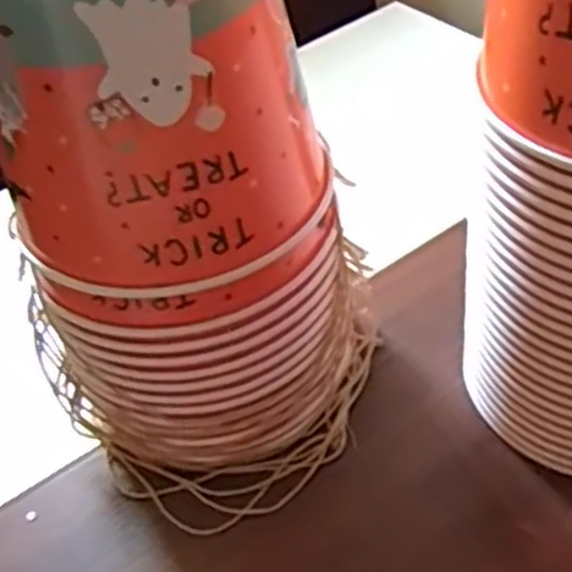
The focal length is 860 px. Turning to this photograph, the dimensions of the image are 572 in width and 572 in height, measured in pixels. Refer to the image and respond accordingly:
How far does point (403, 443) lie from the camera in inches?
18.62

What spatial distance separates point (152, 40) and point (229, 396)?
0.633ft

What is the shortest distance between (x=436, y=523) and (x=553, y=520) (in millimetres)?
58

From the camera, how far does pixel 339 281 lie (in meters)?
0.463

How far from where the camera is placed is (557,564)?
405 millimetres

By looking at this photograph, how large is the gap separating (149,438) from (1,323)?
40.8cm

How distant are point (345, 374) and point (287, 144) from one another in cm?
16.2

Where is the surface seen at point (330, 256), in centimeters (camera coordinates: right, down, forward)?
(2.4, -1.5, 45.3)

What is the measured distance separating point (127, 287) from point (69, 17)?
125mm

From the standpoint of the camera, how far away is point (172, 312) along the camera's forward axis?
409 mm

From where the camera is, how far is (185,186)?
37.0 cm

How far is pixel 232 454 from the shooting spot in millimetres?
473

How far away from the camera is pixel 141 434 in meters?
0.479

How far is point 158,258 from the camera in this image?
38.6 centimetres

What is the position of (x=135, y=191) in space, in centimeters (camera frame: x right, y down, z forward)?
(-6.3, -3.9, 36.8)

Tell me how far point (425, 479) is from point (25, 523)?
0.718ft

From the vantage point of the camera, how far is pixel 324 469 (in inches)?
18.47

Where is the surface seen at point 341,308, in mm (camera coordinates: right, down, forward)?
(31, 13, 470)
